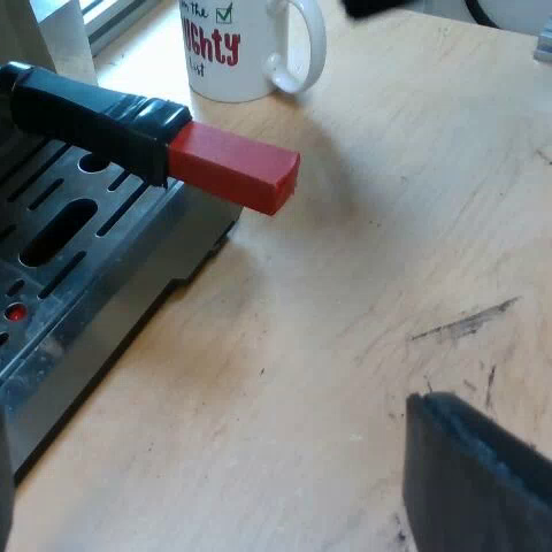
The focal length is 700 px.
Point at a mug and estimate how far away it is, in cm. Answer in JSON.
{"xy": [236, 39], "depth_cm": 49.8}
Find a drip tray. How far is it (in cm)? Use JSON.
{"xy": [8, 298], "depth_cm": 34.6}
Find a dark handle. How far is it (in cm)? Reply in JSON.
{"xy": [131, 129], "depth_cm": 25.9}
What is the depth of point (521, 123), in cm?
49.5
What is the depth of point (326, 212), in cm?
45.2
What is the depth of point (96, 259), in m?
0.358
